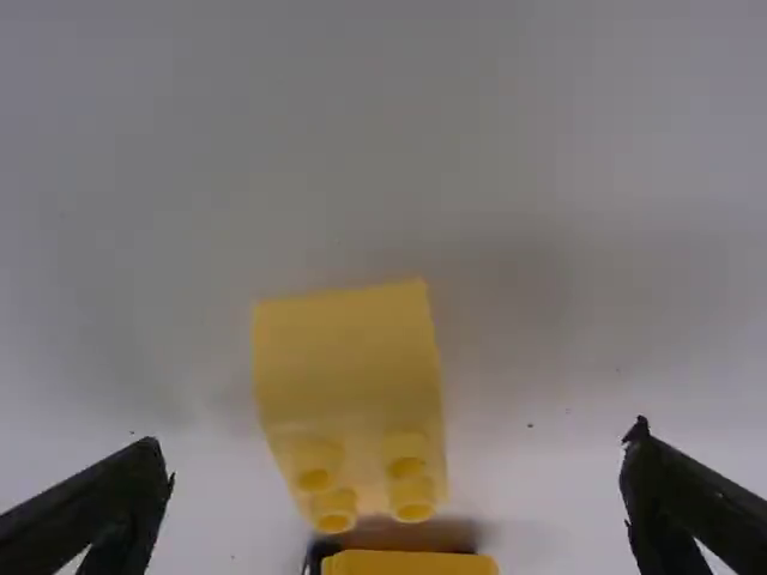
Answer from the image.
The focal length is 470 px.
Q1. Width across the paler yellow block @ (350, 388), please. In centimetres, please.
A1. Just about 3.2cm.

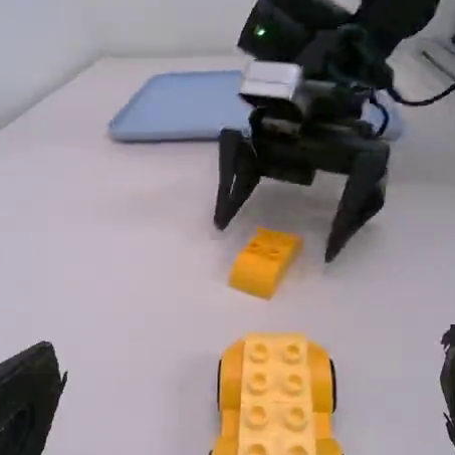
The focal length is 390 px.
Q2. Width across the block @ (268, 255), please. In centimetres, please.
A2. Just about 3.4cm.

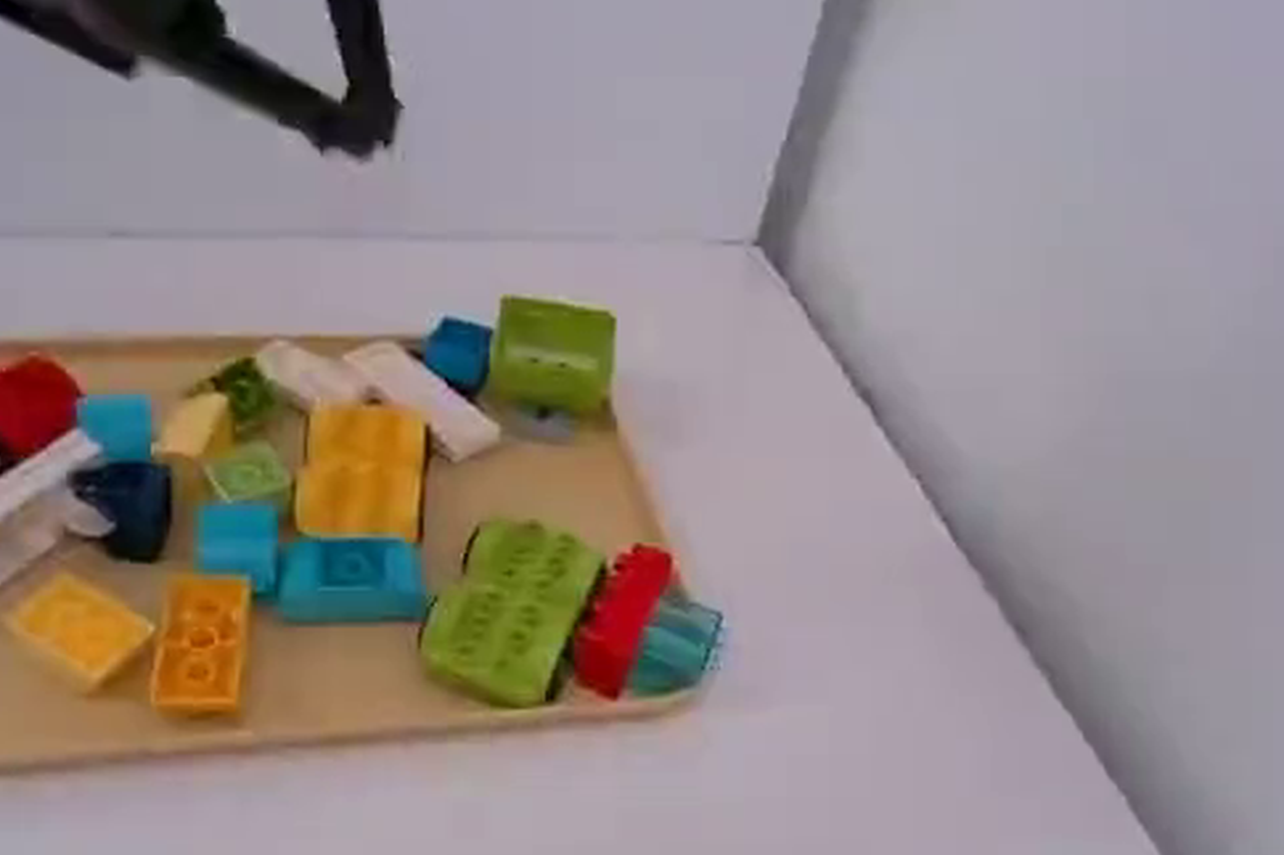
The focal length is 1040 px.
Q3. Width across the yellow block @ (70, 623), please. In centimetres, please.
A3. Just about 3.4cm.

